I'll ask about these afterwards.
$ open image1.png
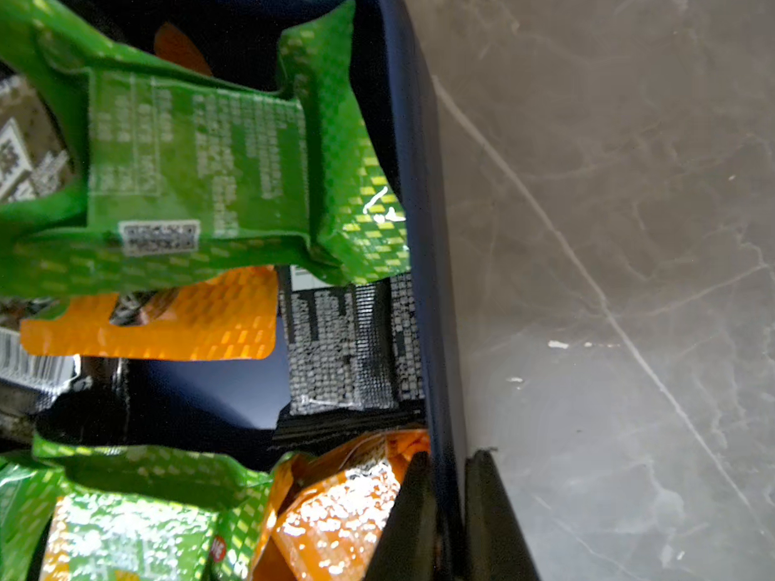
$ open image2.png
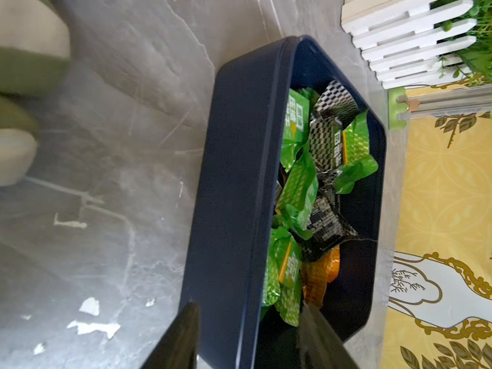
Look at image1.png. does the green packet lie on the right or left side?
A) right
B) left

B

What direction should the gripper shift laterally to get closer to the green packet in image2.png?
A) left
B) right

B

